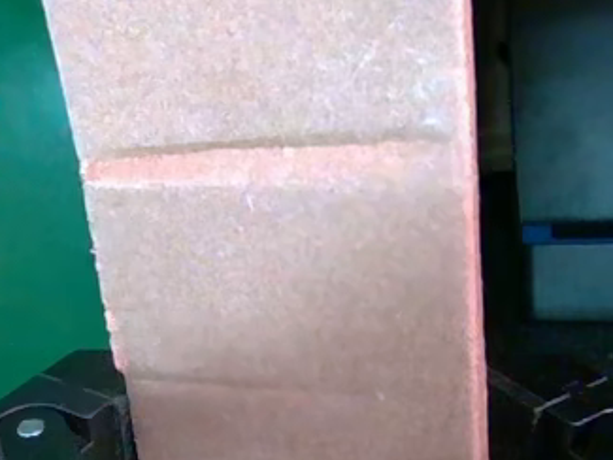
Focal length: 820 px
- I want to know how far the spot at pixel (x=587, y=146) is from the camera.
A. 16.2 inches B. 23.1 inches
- A
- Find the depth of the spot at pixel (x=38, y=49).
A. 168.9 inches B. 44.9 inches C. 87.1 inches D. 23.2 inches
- B
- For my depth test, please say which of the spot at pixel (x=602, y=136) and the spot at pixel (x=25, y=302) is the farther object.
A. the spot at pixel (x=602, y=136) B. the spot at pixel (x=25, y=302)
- B
